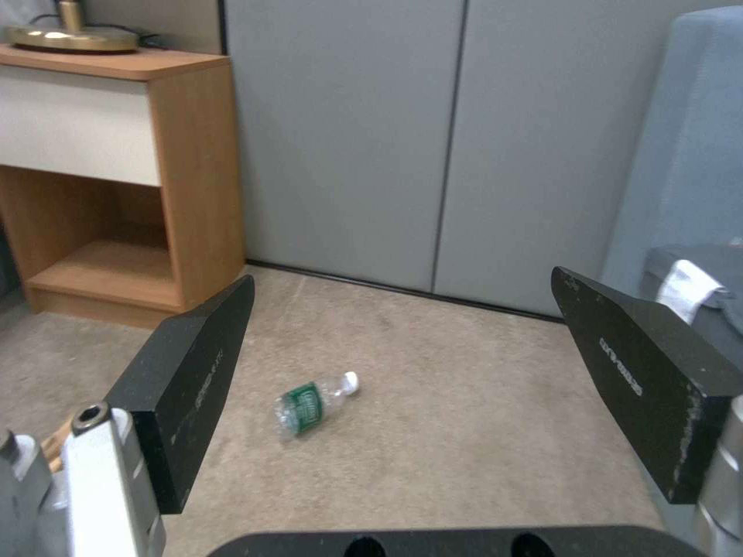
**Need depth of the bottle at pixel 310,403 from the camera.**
About 26.6 in from the camera.

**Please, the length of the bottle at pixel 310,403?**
Estimated 6.6 in.

